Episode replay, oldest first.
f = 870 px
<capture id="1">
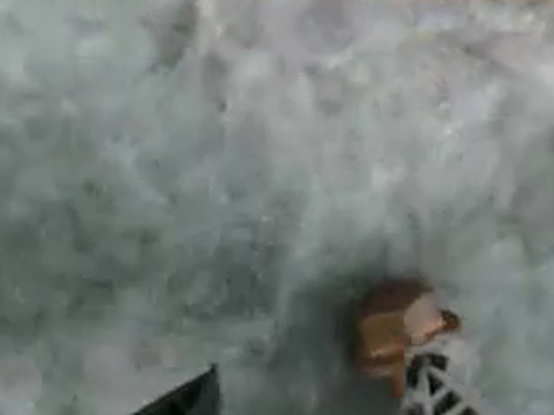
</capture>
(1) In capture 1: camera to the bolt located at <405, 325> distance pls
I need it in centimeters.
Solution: 14.2 cm
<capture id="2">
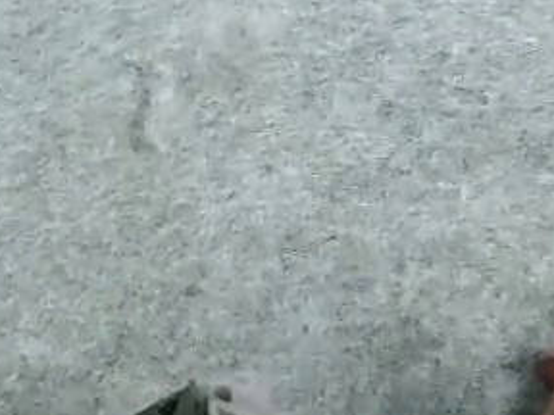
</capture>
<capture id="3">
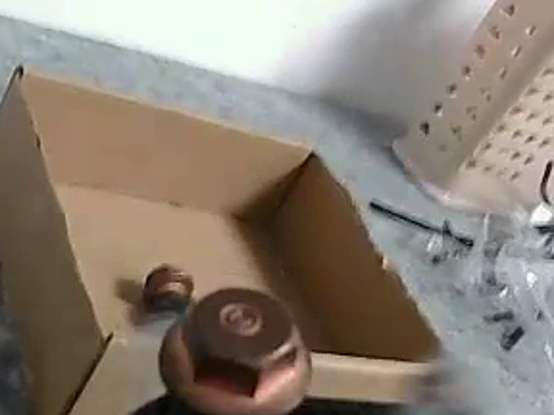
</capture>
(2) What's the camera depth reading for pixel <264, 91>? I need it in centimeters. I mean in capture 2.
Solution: 28.3 cm
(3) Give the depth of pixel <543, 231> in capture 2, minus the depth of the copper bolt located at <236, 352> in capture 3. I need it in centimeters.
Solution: 11.7 cm
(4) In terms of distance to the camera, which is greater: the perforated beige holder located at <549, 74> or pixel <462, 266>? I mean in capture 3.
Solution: the perforated beige holder located at <549, 74>
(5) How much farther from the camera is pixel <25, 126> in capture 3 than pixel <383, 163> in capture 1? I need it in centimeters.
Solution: 16.0 cm
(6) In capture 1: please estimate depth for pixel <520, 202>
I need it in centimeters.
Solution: 15.6 cm
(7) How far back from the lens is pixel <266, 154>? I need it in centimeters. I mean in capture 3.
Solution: 40.0 cm
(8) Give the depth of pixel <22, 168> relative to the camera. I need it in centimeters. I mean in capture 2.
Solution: 27.1 cm
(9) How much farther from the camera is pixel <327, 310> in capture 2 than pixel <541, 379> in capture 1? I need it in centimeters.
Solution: 6.3 cm
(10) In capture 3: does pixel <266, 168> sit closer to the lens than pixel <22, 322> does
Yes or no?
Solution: no
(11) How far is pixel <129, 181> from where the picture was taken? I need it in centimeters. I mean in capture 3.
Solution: 38.4 cm
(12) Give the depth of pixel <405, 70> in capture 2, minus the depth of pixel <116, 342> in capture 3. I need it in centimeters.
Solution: 4.7 cm
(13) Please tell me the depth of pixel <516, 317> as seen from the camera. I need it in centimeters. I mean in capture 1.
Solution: 15.7 cm
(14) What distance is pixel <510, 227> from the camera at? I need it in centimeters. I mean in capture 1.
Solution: 15.6 cm
